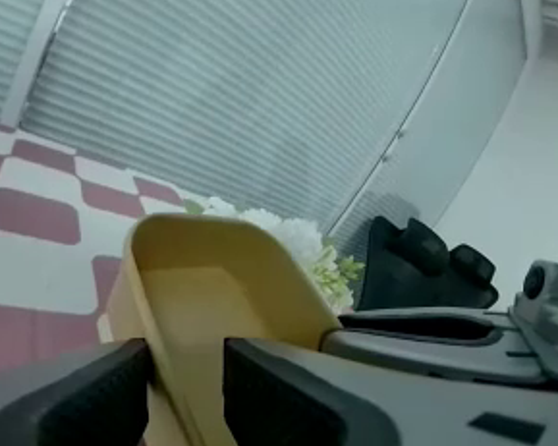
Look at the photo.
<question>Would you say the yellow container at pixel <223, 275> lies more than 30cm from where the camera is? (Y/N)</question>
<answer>N</answer>
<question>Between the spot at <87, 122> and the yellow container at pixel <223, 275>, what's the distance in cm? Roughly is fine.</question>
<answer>Just about 50cm.</answer>
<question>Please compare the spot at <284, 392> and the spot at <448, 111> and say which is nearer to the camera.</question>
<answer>Should be the spot at <284, 392>.</answer>
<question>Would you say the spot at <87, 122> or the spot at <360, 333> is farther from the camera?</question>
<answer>The spot at <87, 122> is the more distant one.</answer>
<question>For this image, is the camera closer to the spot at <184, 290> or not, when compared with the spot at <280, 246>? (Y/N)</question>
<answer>Y</answer>
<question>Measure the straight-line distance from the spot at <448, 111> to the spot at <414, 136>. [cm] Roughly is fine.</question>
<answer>I get 27cm.</answer>
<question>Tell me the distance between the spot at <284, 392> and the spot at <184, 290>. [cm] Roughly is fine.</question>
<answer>Around 8cm.</answer>
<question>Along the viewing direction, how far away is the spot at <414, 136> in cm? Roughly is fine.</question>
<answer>Maybe 117cm.</answer>
